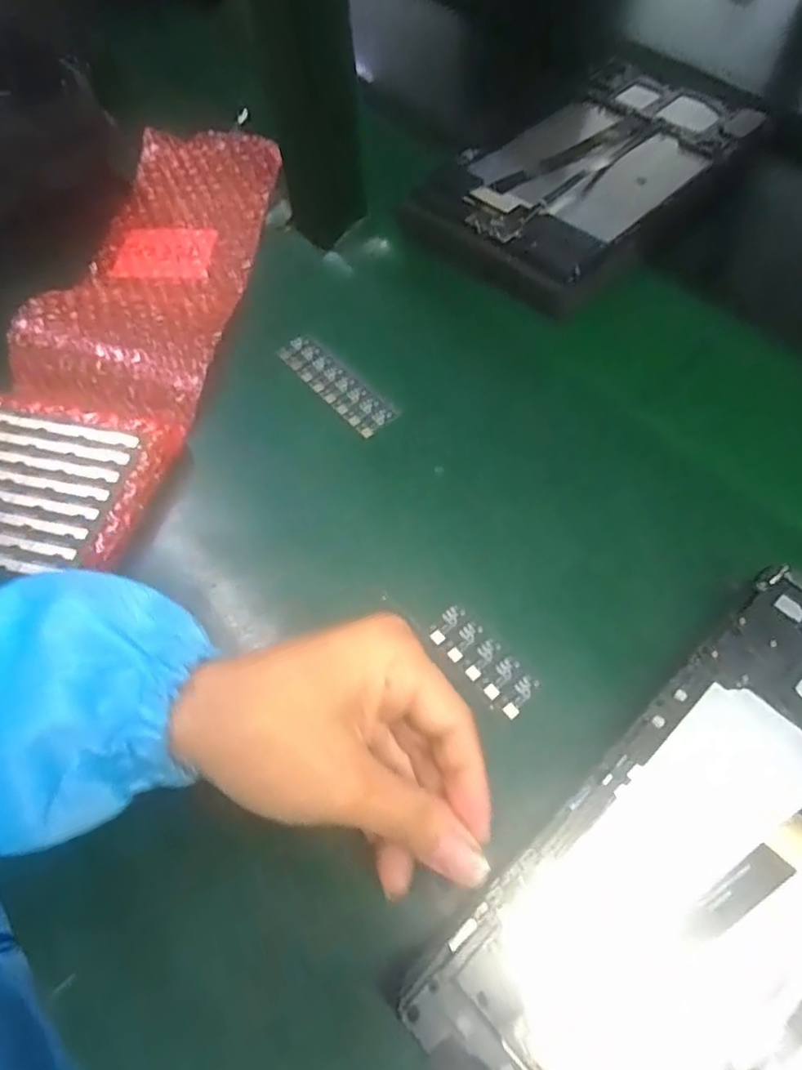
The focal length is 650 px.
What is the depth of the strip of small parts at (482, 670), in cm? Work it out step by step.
Opposite edges: (440, 615), (524, 706)
Physical span ≈ 5.9 cm
Span in the image = √((524 - 440)² + (706 - 615)²) = 124 px
Distance = focal length × physical span / span in the image = 650 × 5.9 / 124 = 30.9 cm
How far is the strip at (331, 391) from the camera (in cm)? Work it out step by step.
Opposite edges: (289, 340), (384, 427)
Physical span ≈ 8.0 cm
Span in the image = √((384 - 289)² + (427 - 340)²) = 129 px
Distance = focal length × physical span / span in the image = 650 × 8.0 / 129 = 40.3 cm
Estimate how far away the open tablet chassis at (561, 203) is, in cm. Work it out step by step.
Opposite edges: (467, 269), (715, 83)
Physical span ≈ 22.7 cm
Span in the image = √((715 - 467)² + (269 - 83)²) = 310 px
Distance = focal length × physical span / span in the image = 650 × 22.7 / 310 = 47.6 cm
